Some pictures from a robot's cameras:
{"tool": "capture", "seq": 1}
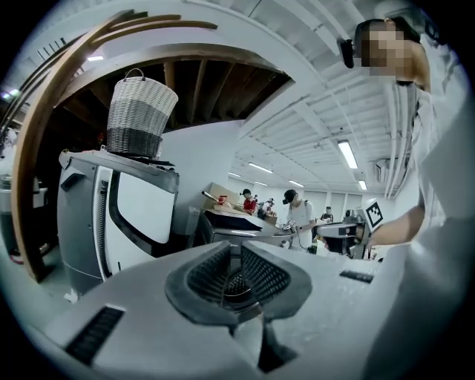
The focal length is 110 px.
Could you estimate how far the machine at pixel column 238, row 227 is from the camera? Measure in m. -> 0.64 metres
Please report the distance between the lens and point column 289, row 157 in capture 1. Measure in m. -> 3.49 metres
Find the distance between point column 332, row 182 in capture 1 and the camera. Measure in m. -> 4.15 metres
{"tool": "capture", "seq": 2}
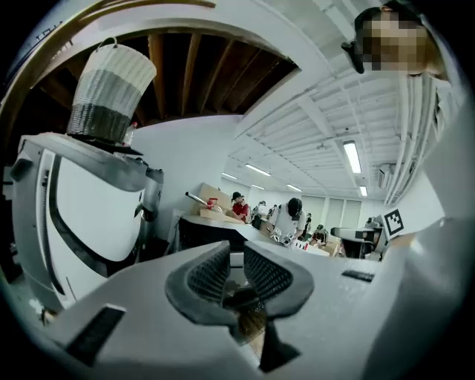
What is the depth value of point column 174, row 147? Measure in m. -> 1.42 metres
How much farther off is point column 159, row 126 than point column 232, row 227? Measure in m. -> 0.57 metres
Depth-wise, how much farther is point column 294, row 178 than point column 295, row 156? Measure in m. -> 1.51 metres
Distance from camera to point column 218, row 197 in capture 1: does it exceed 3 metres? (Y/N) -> N
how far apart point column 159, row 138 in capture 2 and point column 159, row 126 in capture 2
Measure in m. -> 0.19 metres
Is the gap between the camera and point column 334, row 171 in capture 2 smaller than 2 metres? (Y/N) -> N
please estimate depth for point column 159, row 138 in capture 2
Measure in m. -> 1.29 metres
